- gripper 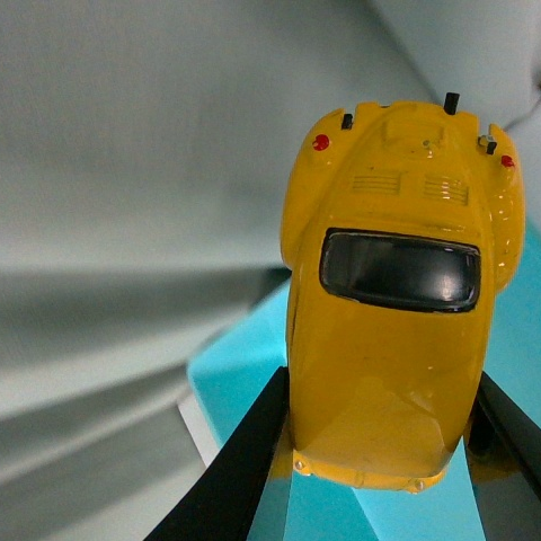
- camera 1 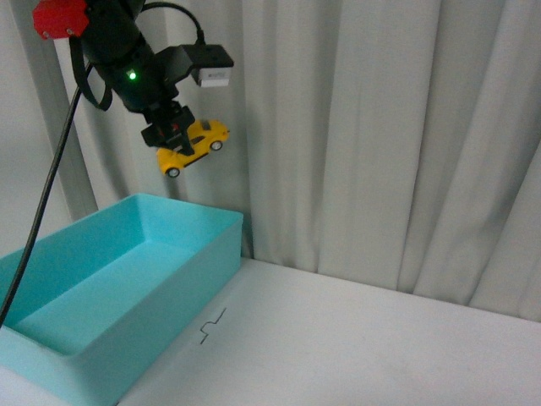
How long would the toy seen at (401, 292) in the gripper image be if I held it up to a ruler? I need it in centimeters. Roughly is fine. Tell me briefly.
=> Approximately 7 cm.
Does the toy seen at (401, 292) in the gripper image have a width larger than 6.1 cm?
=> nope
